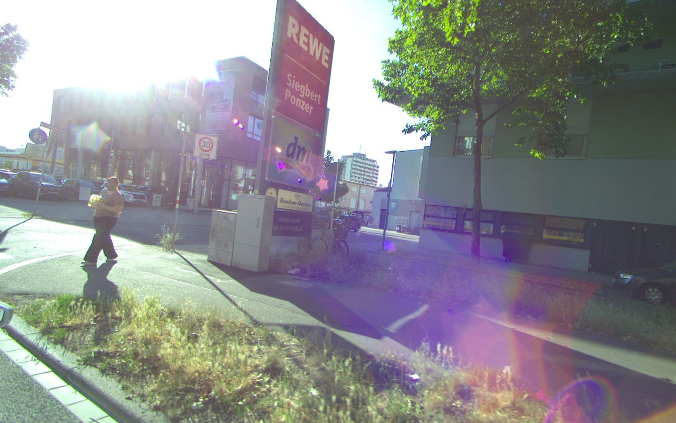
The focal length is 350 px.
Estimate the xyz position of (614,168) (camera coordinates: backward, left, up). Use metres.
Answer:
(-15.72, -12.45, 2.27)

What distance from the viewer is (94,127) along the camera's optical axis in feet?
133

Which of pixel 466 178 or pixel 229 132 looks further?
pixel 229 132

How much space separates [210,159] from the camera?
901 centimetres

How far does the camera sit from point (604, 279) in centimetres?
1446

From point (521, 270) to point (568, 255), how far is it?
4073 mm

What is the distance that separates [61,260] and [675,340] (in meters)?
10.4

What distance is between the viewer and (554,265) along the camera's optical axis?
1674 centimetres

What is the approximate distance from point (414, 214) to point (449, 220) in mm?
31371

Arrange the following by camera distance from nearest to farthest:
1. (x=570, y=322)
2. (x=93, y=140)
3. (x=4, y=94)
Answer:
(x=570, y=322) → (x=4, y=94) → (x=93, y=140)

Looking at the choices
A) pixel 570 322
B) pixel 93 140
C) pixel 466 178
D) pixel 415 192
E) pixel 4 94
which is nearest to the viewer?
pixel 570 322

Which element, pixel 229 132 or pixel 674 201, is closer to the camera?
pixel 674 201

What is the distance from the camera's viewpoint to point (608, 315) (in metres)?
5.54

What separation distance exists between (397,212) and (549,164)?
36.1 meters

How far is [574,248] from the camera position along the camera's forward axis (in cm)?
1634

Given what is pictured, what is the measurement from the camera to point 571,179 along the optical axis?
54.3ft

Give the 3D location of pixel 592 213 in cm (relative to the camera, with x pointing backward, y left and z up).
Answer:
(-1606, -1169, 34)

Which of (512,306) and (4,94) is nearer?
(512,306)

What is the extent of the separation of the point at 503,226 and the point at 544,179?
2908 millimetres

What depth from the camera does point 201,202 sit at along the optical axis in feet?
112

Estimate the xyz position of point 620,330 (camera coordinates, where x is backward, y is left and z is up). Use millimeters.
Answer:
(-5217, -4223, -1587)

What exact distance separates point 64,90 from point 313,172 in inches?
2039

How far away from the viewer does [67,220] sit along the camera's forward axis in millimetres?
13866
